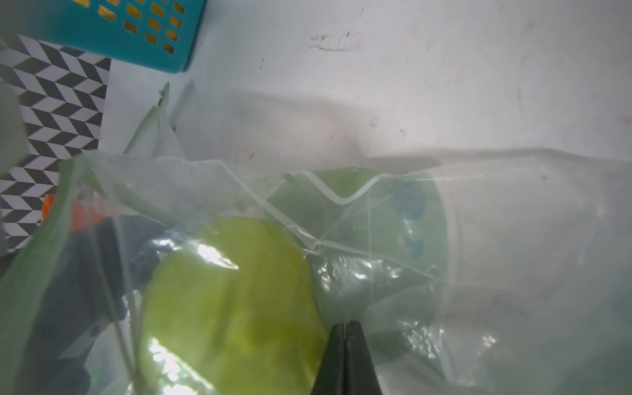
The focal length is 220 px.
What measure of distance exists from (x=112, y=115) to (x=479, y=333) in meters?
0.546

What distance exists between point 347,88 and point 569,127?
0.289 feet

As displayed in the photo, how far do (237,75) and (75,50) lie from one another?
0.426m

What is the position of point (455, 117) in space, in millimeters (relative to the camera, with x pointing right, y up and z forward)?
(51, 32, 88)

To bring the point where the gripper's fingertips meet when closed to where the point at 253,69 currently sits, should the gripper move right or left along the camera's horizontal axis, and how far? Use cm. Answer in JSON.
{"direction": "left", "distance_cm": 6.0}

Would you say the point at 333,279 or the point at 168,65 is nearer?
the point at 333,279

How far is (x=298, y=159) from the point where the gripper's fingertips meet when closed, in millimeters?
86

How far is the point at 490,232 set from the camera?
80 millimetres

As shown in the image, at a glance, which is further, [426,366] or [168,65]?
[168,65]

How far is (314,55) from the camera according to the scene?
5.20 inches

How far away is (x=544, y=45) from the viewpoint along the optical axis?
75 millimetres

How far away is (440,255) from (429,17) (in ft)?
0.314

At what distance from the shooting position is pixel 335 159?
0.384 feet

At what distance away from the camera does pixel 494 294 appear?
7.8 cm

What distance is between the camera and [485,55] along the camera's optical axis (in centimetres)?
8.4

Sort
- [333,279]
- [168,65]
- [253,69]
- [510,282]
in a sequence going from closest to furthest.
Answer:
[510,282]
[333,279]
[253,69]
[168,65]

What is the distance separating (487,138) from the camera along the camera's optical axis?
8.2 centimetres

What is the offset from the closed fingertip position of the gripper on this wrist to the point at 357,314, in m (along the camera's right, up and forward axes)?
(0.009, 0.003, 0.008)

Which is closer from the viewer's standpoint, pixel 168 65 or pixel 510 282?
pixel 510 282

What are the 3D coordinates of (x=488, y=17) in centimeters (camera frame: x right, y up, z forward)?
(6.2, 6.7, 8.5)

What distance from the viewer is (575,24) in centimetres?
7.2

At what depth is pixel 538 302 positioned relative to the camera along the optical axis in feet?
0.237

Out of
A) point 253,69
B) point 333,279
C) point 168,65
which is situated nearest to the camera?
point 333,279

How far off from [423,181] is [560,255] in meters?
0.047

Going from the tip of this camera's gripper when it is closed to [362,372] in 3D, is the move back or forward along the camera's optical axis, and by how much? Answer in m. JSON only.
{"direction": "back", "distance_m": 0.027}

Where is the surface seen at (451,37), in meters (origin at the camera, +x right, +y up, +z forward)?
(0.051, 0.064, 0.091)

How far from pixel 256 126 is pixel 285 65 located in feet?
0.138
